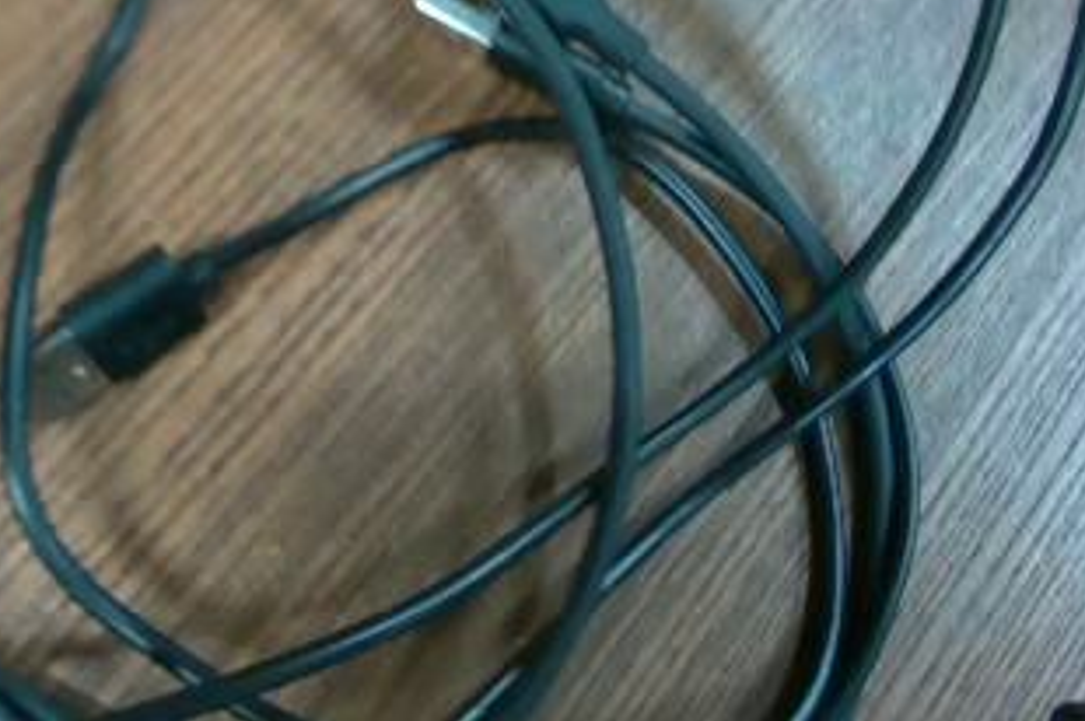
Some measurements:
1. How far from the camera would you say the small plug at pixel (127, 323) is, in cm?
15.1 centimeters
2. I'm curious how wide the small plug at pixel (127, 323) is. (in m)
0.013 meters
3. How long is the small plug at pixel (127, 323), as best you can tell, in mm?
31 millimeters
